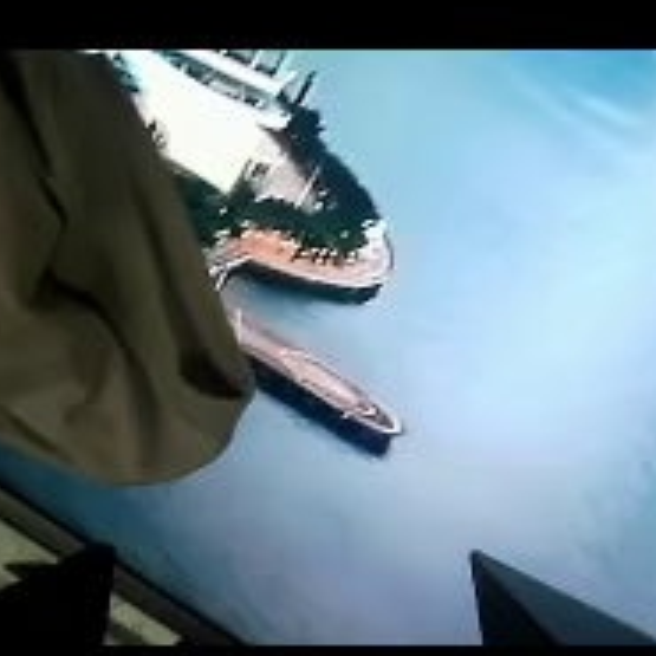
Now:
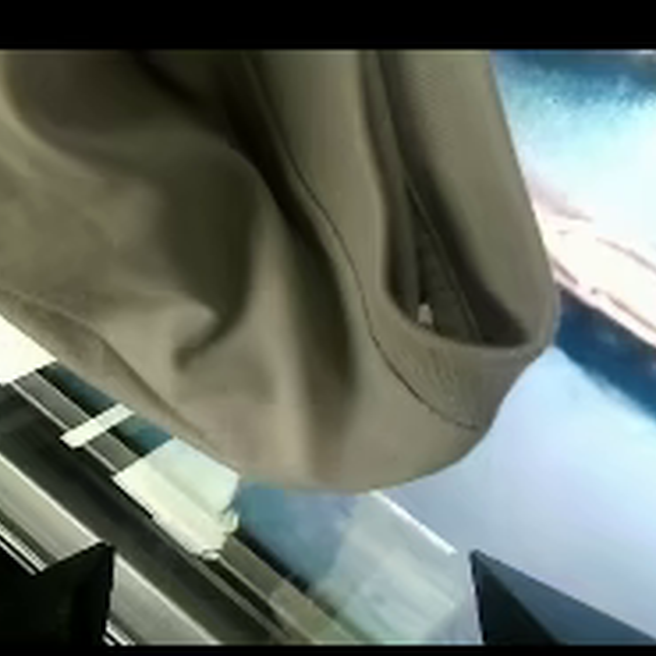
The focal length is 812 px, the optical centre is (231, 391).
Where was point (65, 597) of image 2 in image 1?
on the gripper
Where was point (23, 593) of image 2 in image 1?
on the gripper
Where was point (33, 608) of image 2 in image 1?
on the gripper
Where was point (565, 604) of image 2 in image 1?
on the gripper
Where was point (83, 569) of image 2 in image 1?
on the gripper
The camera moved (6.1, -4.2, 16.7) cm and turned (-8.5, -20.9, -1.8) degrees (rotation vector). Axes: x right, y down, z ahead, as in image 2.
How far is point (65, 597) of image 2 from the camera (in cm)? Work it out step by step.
Same point in image 1: it moves with the camera, so can't triangulate
Estimated depth ≈ 16.0 cm
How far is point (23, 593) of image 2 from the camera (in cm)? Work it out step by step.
Same point in image 1: it moves with the camera, so can't triangulate
Estimated depth ≈ 15.7 cm
